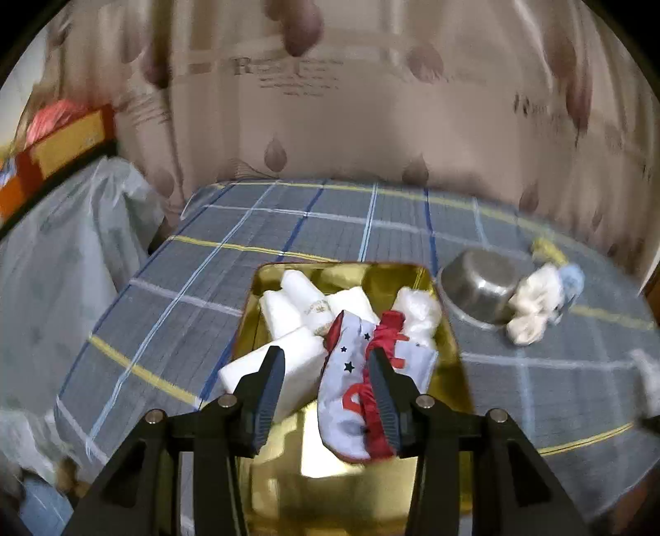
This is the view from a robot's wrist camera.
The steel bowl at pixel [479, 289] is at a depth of 24.8 cm.
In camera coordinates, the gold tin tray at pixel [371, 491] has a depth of 14.0 cm.
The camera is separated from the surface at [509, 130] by 32.0 cm.
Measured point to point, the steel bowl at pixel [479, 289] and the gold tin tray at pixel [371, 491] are 23.0 cm apart.
